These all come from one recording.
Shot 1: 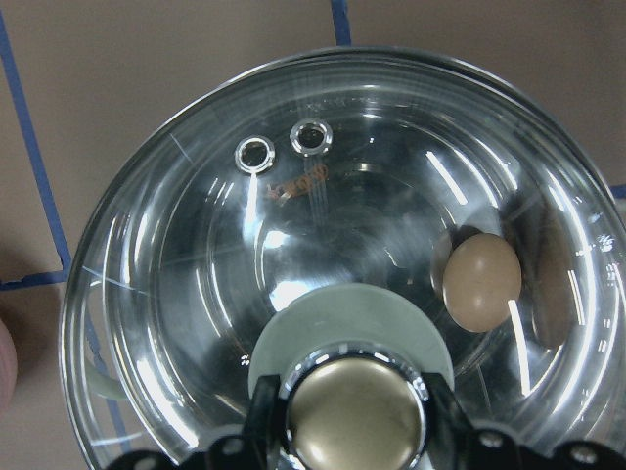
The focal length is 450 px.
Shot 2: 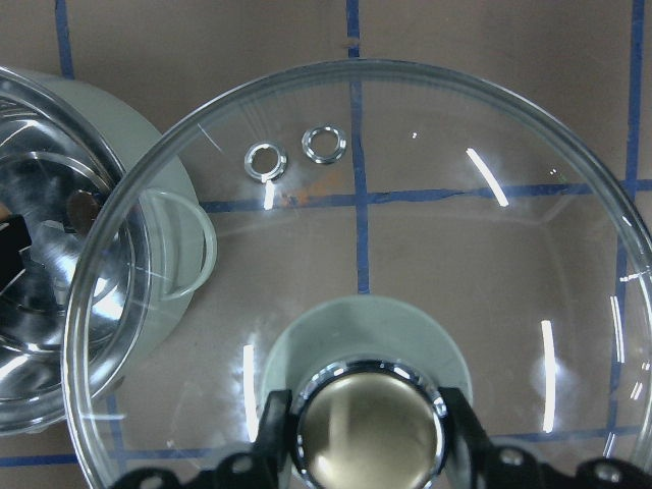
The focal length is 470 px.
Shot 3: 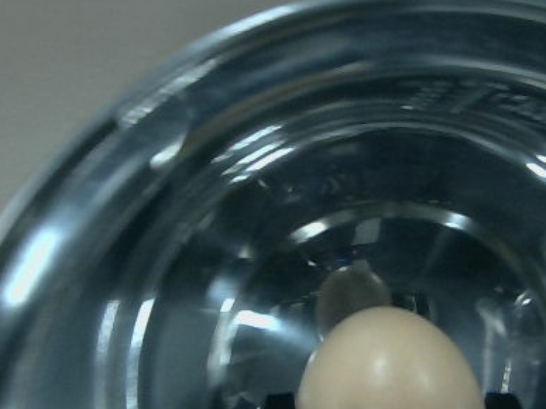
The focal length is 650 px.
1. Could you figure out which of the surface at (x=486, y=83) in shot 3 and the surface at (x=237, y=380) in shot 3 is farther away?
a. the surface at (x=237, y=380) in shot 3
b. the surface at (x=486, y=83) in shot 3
a.
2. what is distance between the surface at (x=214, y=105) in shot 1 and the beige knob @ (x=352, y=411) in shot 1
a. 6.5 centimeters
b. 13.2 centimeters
b.
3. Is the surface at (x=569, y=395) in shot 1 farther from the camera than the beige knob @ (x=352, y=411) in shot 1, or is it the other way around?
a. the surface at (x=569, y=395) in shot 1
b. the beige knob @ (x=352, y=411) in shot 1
a.
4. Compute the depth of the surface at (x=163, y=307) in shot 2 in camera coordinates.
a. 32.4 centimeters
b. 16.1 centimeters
a.
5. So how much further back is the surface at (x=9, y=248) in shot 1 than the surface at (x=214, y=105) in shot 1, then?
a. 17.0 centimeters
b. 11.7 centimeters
a.
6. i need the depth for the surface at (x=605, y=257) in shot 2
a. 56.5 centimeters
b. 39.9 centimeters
b.
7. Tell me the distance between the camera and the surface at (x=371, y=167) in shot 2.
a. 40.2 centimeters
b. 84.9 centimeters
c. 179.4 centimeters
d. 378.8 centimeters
a.
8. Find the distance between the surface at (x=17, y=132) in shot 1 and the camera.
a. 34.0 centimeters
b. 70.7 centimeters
a.
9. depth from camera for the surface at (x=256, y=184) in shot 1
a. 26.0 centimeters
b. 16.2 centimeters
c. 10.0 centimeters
a.
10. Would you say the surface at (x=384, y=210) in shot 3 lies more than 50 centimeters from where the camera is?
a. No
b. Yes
a.
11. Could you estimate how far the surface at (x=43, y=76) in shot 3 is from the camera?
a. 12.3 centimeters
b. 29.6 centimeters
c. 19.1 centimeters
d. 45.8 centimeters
b.
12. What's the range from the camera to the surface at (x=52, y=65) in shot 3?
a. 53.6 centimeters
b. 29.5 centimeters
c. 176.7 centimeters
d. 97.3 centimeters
b.
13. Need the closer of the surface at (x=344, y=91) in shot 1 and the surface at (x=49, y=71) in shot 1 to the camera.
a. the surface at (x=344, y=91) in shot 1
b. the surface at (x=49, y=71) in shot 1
a.
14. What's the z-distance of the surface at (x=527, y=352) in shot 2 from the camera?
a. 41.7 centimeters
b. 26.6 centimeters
a.
